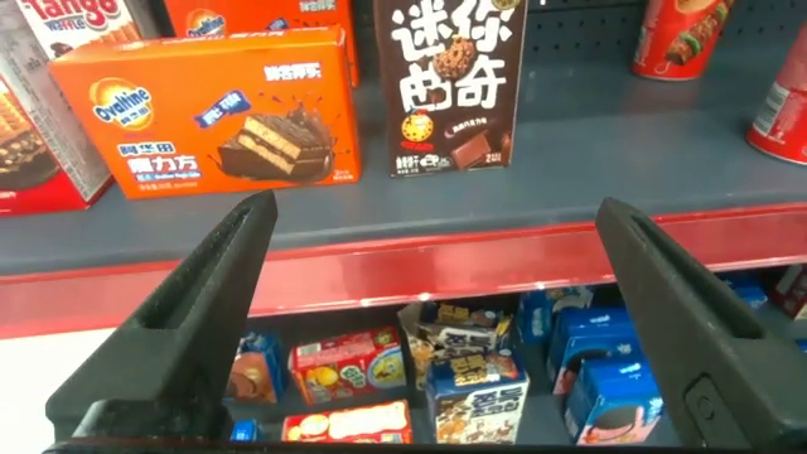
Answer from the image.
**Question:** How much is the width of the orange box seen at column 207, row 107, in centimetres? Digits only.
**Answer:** 10.1

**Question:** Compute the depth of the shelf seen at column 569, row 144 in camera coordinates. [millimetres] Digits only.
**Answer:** 333

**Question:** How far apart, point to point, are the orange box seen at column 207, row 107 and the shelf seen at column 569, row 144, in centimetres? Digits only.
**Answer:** 26.9

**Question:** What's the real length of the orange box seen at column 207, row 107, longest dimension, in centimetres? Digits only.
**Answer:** 17.6

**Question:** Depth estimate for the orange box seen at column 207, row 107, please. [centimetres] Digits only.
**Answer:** 26.7

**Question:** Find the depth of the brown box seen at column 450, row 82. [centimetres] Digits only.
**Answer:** 26.6

